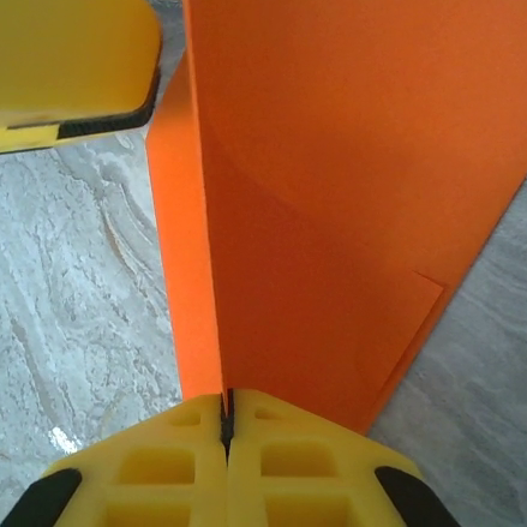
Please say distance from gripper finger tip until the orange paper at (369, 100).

The gap is 7.3 cm.

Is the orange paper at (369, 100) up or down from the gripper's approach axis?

You'd move up.

